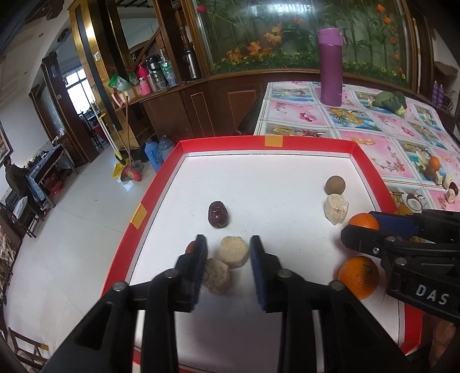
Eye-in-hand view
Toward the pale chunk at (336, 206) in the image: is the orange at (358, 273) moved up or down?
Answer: up
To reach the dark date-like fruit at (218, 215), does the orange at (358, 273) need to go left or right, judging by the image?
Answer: left
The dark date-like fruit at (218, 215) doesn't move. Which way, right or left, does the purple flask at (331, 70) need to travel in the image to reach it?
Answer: left
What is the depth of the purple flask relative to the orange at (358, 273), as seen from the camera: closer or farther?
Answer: farther
